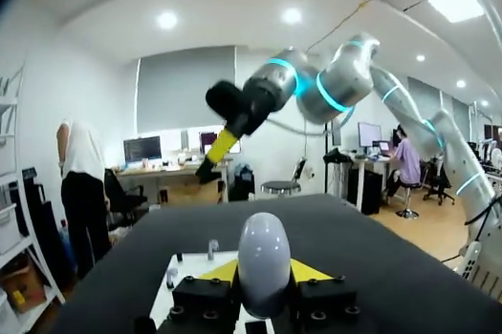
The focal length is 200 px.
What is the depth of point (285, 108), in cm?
281.3
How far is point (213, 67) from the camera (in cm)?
254.5
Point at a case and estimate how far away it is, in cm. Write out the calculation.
Pixel: (264, 249)
Edges: (238, 266), (290, 264)
Span in pixels = sqrt((290 - 238)^2 + (266 - 264)^2) = 52 px
True span: about 2.6 cm
Distance from the camera = focal length * true span / span in pixels = 200 * 2.6 / 52 = 10.0 cm
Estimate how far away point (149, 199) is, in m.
2.628
